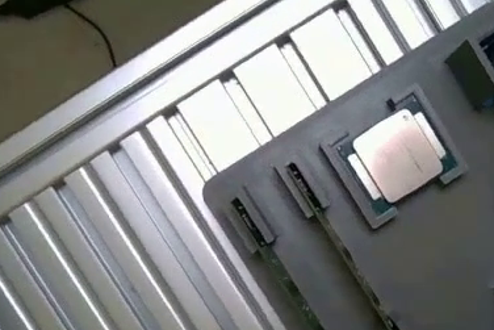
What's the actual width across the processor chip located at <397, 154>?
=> About 0.042 meters.
